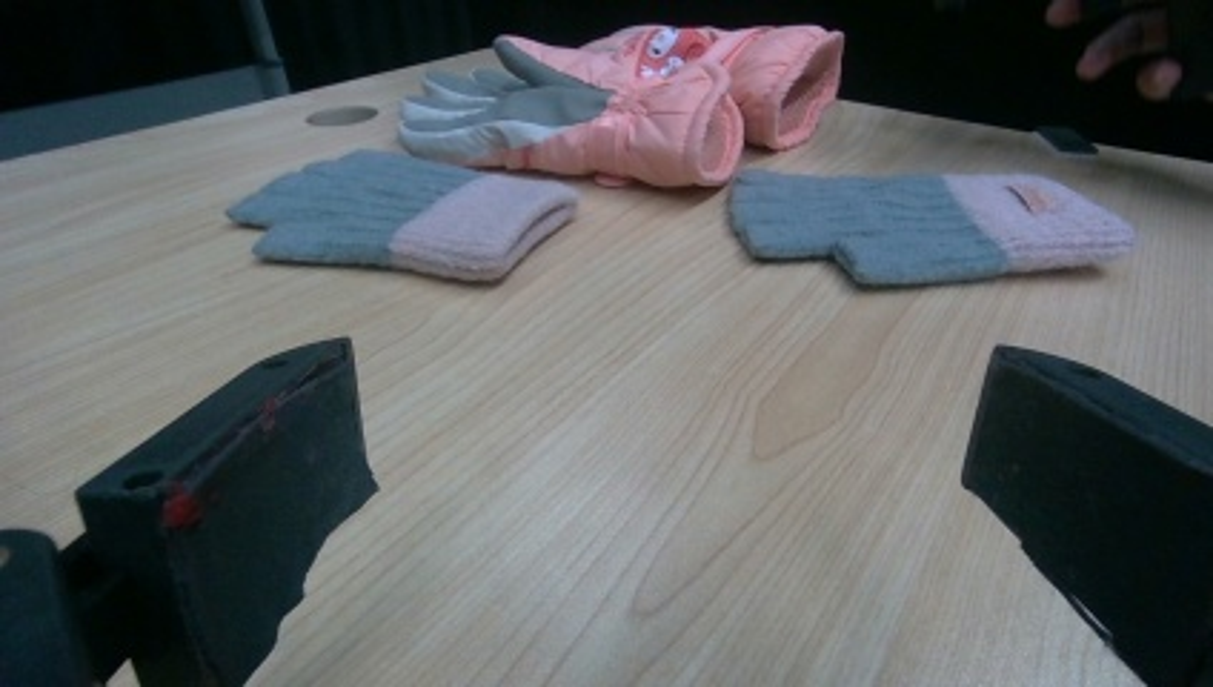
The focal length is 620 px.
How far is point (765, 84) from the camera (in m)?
0.337
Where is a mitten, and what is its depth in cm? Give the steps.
Pixel: (911, 230)
Opposite edges: (733, 225), (1130, 234)
Apparent size = sqrt((1130 - 733)^2 + (234 - 225)^2) = 397 px
Physical size: about 15.9 cm
Depth = focal length * physical size / apparent size = 620 * 15.9 / 397 = 24.8 cm
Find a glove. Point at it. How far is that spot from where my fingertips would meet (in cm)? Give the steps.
Where the fingertips would meet: at (662, 379), depth: about 11.2 cm
Glove: at (650, 133), depth: about 29.6 cm
Ahead = object depth - fingertip depth = 29.6 - 11.2 = 18.4 cm
Right of the fingertips: about 1.2 cm
Down from the fingertips: about -10.7 cm
Distance = sqrt(ahead^2 + right^2 + down^2) = sqrt(18.4^2 + 1.2^2 + (-10.7)^2) = 21.3 cm
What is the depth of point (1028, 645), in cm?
13.0
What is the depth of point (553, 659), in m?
0.128
